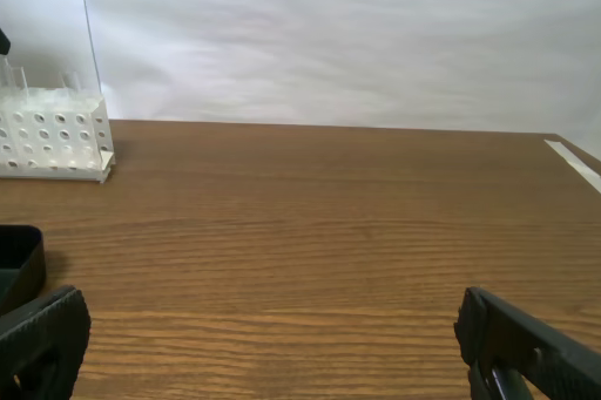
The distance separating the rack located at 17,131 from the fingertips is 427 mm.
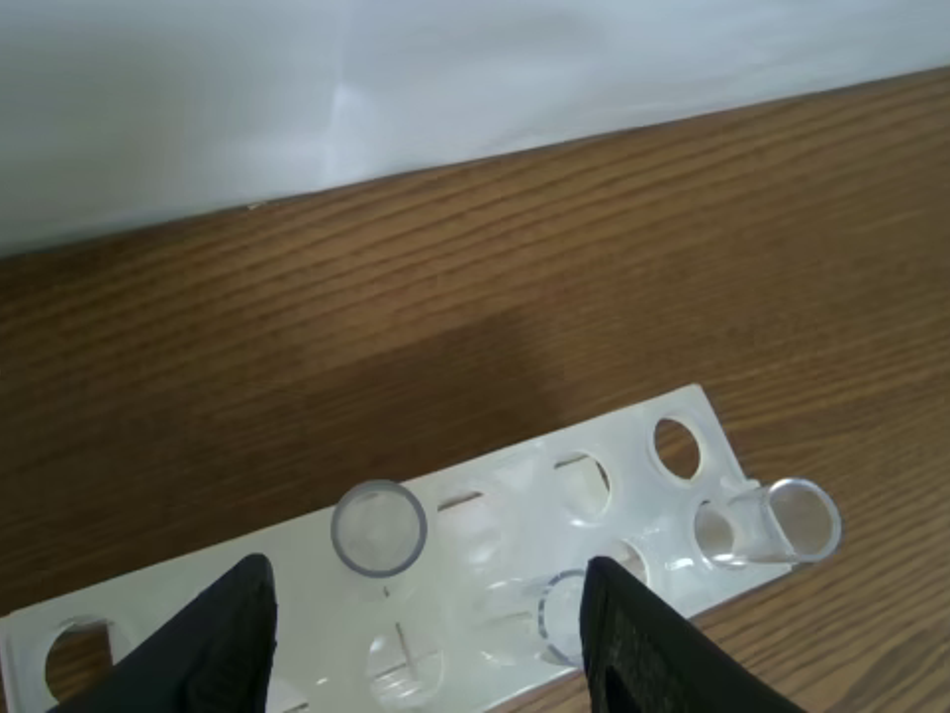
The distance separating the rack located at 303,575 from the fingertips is 55 mm.
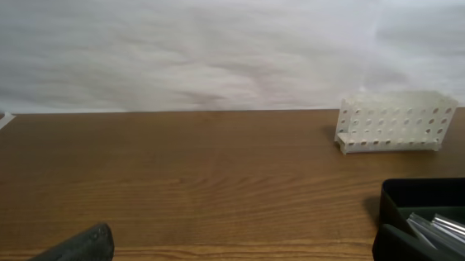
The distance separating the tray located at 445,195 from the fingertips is 362 mm.
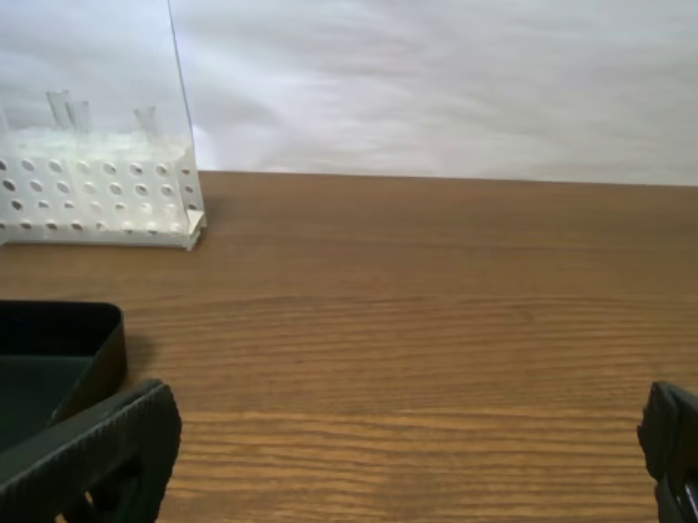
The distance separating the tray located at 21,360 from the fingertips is 345 mm.
